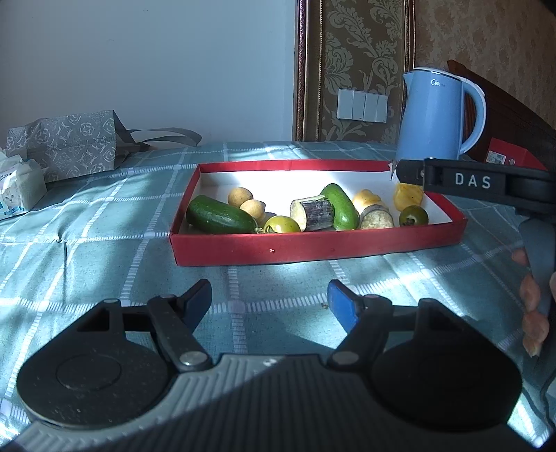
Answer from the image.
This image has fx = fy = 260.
Depth comparison between the white floor at (284, 186) and the cut eggplant chunk at (312, 213): which is farther?

The white floor is further away.

Would you say the dark green cucumber at (221, 215) is behind the tall blue electric kettle at (434, 114), depth-wise, from the camera's view?

no

What is the depth value of the point at (185, 396)?

I'd say 4 cm.

The point at (396, 199) is how far from the camera?

The depth is 31 cm.

Report the point-to-point distance between the dark green cucumber at (221, 215) and the cut eggplant chunk at (312, 213).

~9 cm

What is the range offset of the point at (242, 14) behind the point at (284, 247)?

32 cm.

